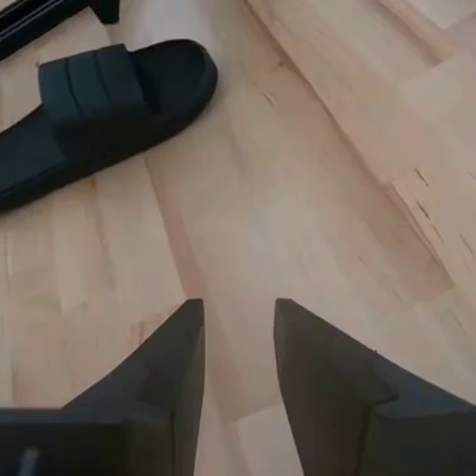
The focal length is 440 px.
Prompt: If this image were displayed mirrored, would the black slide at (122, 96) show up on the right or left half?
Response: Right.

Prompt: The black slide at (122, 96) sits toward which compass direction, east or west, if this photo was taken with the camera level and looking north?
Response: West.

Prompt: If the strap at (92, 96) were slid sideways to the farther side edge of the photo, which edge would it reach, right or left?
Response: Right.

